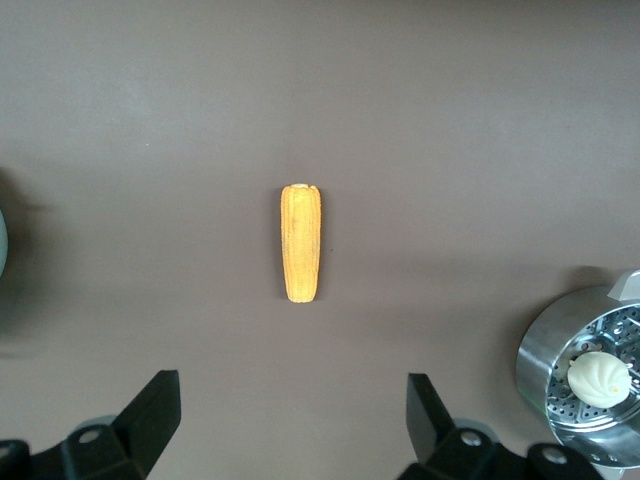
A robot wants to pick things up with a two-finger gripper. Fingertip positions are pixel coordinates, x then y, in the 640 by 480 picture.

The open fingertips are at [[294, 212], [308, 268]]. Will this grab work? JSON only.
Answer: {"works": false, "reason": "too_narrow"}

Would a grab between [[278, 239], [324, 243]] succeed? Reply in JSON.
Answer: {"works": true}

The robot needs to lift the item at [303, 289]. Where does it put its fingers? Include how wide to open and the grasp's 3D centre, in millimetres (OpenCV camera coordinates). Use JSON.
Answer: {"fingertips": [[275, 242], [327, 242]], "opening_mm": 68, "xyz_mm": [-28, 1, 516]}

